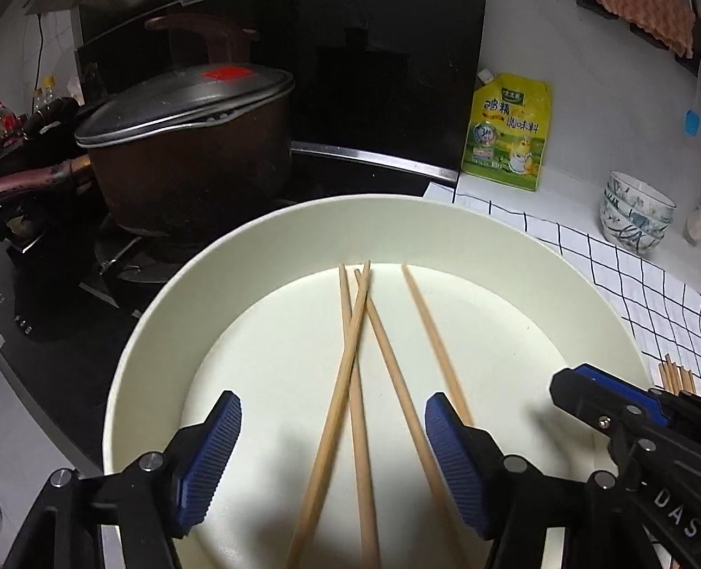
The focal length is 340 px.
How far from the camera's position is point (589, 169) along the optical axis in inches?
16.39

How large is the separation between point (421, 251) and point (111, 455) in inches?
9.44

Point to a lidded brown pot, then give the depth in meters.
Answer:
(181, 148), 0.184 meters

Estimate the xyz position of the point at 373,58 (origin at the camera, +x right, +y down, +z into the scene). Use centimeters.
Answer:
(3.5, -30.8, 37.7)

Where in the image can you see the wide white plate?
(143,338)

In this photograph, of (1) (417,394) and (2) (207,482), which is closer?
(2) (207,482)

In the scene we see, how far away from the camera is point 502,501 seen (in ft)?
0.203

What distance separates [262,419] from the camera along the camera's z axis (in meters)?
0.170

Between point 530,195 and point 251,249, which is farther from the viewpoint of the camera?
point 530,195

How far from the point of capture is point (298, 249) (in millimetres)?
233

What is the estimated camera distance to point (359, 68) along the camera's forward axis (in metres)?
0.393

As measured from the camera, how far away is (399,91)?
400 millimetres

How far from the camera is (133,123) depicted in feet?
0.531

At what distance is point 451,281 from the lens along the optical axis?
25.5cm

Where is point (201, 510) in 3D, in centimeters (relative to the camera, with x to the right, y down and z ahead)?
(-3.9, 6.0, 6.7)

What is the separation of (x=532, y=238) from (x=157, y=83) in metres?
0.299

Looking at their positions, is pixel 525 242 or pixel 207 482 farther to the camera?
pixel 525 242

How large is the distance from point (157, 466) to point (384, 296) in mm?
194

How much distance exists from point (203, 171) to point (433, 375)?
20.2 centimetres

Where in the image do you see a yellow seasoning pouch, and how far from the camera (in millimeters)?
[508,131], 424 millimeters
